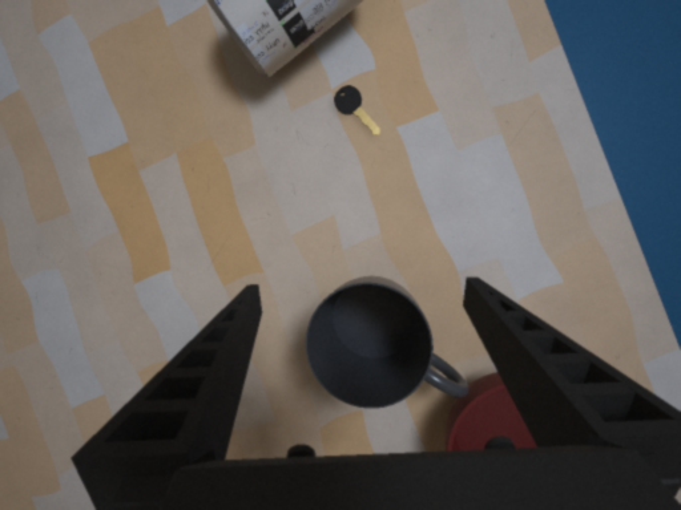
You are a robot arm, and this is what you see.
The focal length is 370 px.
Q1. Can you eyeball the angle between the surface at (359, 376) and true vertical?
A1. 3 degrees

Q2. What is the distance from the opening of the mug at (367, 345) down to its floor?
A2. 88 mm

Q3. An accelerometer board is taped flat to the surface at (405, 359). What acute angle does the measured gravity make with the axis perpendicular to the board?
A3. 85 degrees

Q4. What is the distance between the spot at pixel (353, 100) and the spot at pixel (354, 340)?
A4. 218 mm

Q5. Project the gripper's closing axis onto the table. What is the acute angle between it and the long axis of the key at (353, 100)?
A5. 42 degrees

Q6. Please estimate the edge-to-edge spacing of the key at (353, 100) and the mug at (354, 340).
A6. 126 mm

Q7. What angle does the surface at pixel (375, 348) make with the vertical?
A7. 90 degrees

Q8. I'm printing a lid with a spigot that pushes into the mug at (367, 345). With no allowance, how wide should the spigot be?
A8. 84 mm

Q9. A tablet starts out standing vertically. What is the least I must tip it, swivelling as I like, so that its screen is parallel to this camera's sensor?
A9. 82 degrees

